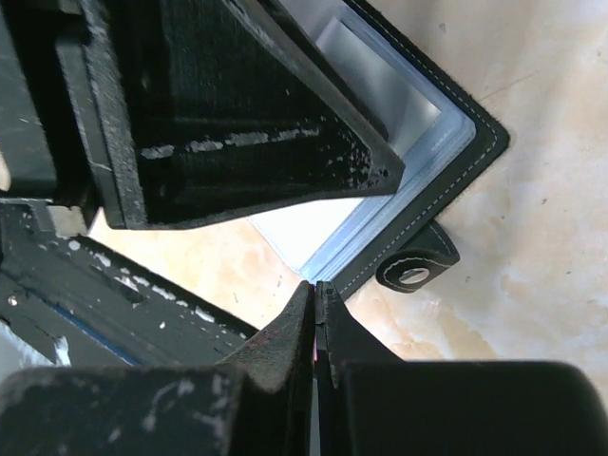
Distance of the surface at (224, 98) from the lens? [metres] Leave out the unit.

0.106

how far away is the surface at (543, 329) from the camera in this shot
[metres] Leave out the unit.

0.146

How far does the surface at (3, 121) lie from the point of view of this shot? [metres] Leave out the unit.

0.087

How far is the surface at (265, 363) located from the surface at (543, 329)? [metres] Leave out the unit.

0.119

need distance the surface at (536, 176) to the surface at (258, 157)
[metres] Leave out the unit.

0.096

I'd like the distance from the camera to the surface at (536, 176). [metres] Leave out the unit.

0.138

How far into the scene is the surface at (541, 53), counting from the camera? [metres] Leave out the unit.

0.130

